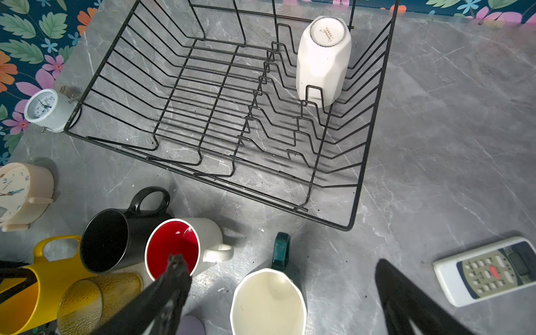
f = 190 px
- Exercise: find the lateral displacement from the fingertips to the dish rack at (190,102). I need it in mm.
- It comes to 194 millimetres left.
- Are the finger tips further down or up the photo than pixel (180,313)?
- In the photo, the finger tips appear further up.
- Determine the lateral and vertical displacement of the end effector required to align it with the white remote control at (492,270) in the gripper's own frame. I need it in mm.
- Move 294 millimetres right and 156 millimetres down.
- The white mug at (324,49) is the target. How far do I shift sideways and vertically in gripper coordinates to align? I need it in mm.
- It's 59 millimetres right and 99 millimetres up.
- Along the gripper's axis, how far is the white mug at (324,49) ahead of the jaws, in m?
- 0.209 metres more.
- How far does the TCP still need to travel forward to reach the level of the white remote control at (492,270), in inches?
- That'd be 4.0 inches.
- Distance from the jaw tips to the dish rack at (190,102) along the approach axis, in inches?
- That'd be 14.4 inches.
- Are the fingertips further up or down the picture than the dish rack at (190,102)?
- In the picture, the fingertips appear further down.
